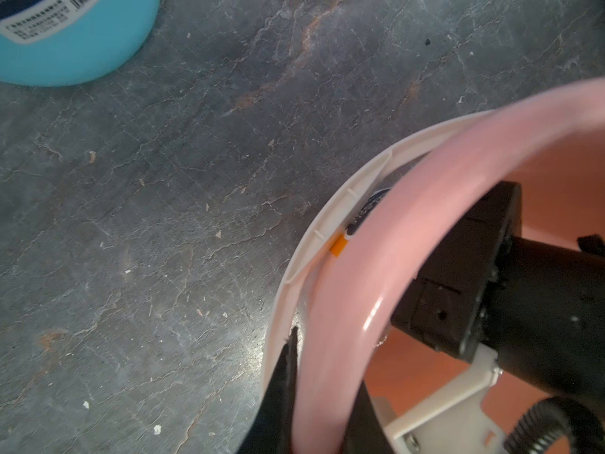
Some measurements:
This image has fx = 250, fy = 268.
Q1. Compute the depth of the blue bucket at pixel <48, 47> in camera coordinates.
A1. 5.8 inches

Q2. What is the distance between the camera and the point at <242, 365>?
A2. 9.4 inches

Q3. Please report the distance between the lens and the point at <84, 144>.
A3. 8.2 inches

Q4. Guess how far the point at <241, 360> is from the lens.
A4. 9.3 inches

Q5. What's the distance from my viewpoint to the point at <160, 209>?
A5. 8.6 inches

